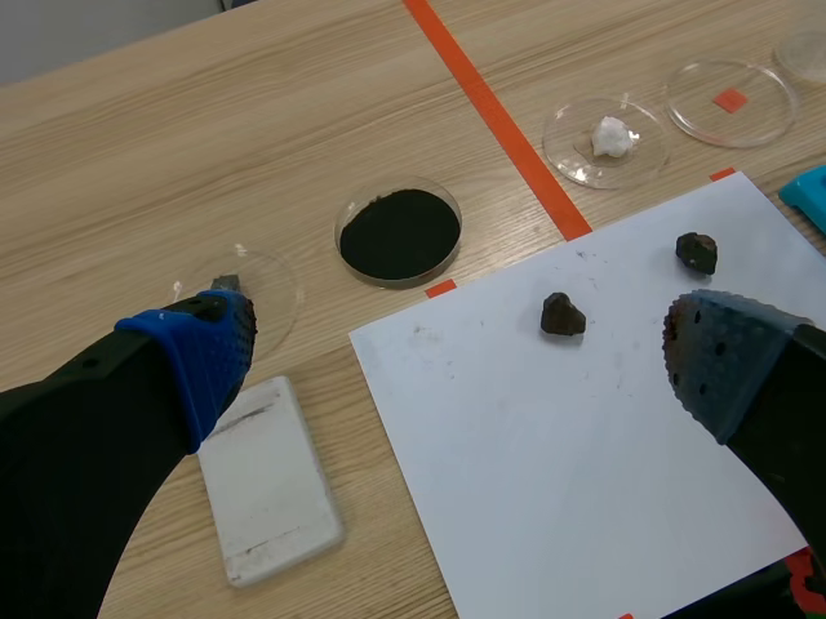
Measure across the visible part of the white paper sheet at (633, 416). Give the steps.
True size ≈ 21.4 cm
Edge pixels: (563, 243), (706, 594)
Size in pixels = √((706 − 563)² + (594 − 243)²) = 379 px
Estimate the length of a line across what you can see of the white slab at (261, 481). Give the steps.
True size ≈ 6.3 cm
Edge pixels: (209, 500), (318, 461)
Size in pixels = √((318 − 209)² + (500 − 461)²) = 116 px
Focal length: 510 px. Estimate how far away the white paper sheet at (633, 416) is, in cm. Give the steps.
Distance from the camera = focal length × true size / size in pixels = 510 × 21.4 / 379 = 28.8 cm
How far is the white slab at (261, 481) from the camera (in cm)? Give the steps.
Distance from the camera = focal length × true size / size in pixels = 510 × 6.3 / 116 = 27.7 cm
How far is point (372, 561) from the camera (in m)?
0.27
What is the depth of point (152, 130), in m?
0.43
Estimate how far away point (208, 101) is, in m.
0.45
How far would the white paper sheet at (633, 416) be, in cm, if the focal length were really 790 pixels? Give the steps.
Distance from the camera = focal length × true size / size in pixels = 790 × 21.4 / 379 = 44.6 cm
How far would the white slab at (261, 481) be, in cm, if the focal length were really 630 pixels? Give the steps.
Distance from the camera = focal length × true size / size in pixels = 630 × 6.3 / 116 = 34.2 cm
